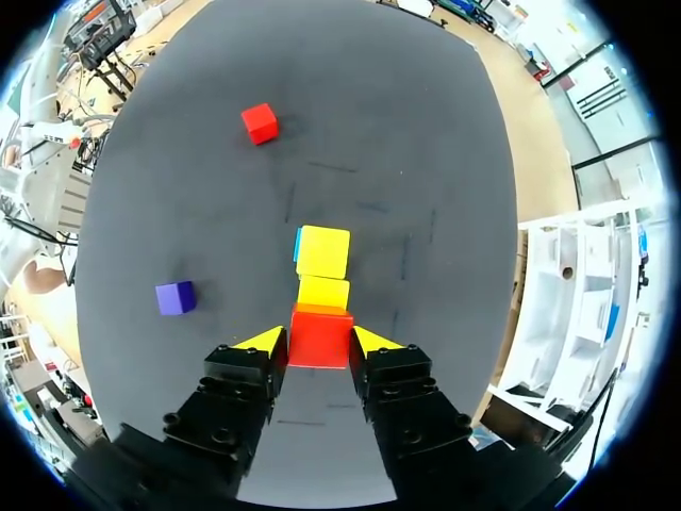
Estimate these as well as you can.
Looking at this photo, is the loose red cube at [259, 122] or the surface at [383, 350] farther from where the picture was taken?
A: the surface at [383, 350] B: the loose red cube at [259, 122]
B
I'm wondering how far the loose red cube at [259, 122] is from the purple cube at [176, 297].
A: 7.5 inches B: 2.9 inches C: 4.6 inches D: 12.1 inches
A
I'd like the distance from the camera to the purple cube at [176, 297].
A: 3.4 inches B: 14.3 inches C: 6.9 inches D: 29.5 inches
C
Find the distance between the surface at [204, 153] and the camera.
A: 8.5 inches B: 15.8 inches
A
What's the range from the camera to the surface at [294, 401]?
A: 8.3 inches B: 12.5 inches
A
How far is the surface at [408, 193] from me, looking through this camera?
A: 5.3 inches B: 9.4 inches
B
Report the depth value at the surface at [236, 103].
A: 14.8 inches B: 8.8 inches C: 5.2 inches
B
